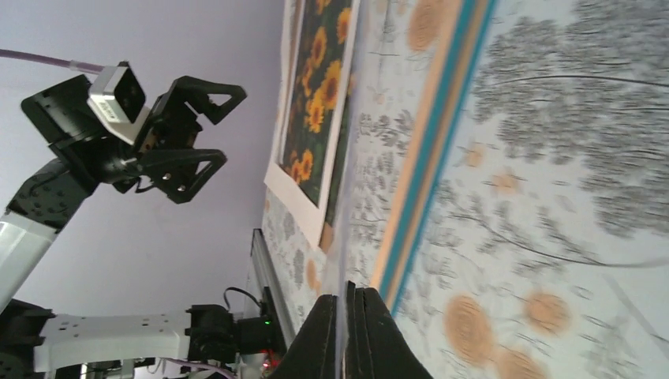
> What's the distance to the surface at [401, 288] from the camera position, in centimeters?
I'd estimate 26.9 cm.
> Would you say the surface at [429, 48] sits under 55 cm away from the camera?
yep
> Give me the range from the camera to the surface at [20, 51]. [centimeters]
I'd estimate 57.2 cm.
> How far from the camera would you say the surface at [409, 30] is, in centimeters?
The depth is 27.5 cm.
> how much further is the surface at [121, 310] than the surface at [64, 118] from the cam
[centimeters]
by 46.1 cm
> What's the camera depth reading for the surface at [104, 278], in centimeters?
The camera is 77.9 cm from the surface at [104, 278].
> Between the surface at [401, 288] and the surface at [64, 118], how far is it, in centimeters?
Just about 39.4 cm.
> how far is it the surface at [429, 48] to the surface at [121, 310]
[centimeters]
About 91.9 cm.
